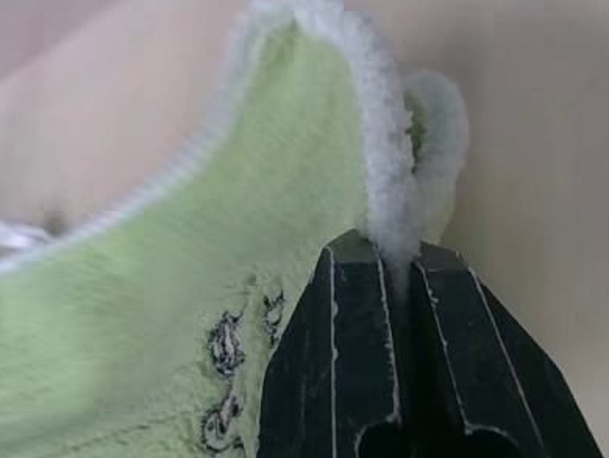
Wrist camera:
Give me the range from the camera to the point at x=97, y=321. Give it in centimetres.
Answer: Around 20.2 cm.
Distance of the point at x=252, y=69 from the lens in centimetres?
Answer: Approximately 14.1 cm.
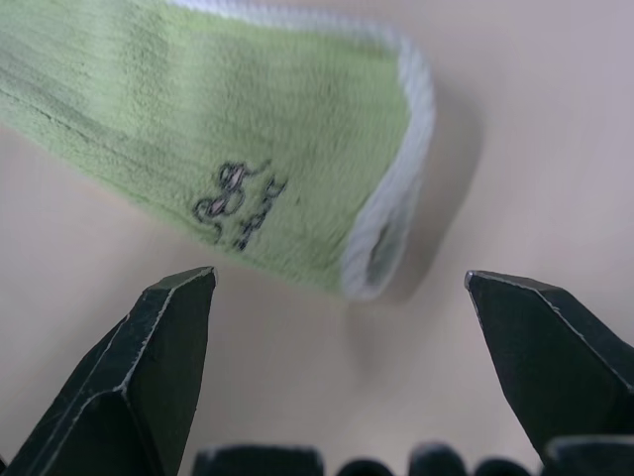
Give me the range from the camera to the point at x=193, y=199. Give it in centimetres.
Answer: Around 16.4 cm.
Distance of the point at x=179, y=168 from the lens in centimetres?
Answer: Approximately 16.8 cm.
